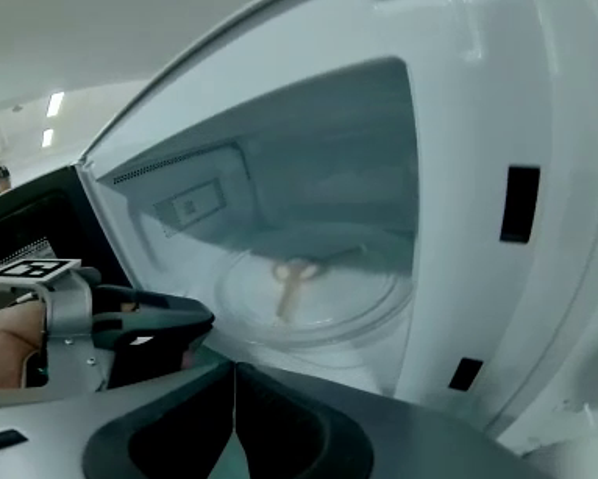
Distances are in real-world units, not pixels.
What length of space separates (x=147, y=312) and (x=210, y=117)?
0.473 feet

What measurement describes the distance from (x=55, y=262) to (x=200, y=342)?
0.140m

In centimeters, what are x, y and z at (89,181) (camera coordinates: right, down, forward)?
(-21.6, -6.6, 18.3)

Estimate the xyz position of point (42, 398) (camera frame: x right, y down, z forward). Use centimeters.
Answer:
(-10.9, 7.4, 5.2)

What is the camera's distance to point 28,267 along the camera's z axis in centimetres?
10.1

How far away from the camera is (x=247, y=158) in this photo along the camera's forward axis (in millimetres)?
396

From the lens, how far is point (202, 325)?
0.176 meters

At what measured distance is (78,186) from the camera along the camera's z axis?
177mm

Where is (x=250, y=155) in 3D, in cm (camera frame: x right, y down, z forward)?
(-7.9, -14.7, 39.1)

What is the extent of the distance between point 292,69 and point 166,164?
269mm

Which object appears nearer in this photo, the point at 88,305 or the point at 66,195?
the point at 88,305

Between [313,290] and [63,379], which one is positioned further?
[313,290]

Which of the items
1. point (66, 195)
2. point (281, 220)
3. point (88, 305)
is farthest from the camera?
point (281, 220)

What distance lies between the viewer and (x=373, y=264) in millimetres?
282

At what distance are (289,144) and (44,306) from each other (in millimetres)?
355

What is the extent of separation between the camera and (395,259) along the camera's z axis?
0.285m

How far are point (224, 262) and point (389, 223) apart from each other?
0.815ft

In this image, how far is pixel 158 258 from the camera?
27.2 centimetres

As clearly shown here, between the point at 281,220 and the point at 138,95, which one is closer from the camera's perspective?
the point at 138,95

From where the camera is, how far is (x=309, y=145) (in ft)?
1.125

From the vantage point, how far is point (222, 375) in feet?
0.289

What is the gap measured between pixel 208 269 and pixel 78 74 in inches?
118.13

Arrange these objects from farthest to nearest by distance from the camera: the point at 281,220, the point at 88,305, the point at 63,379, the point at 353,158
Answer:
the point at 281,220, the point at 353,158, the point at 88,305, the point at 63,379
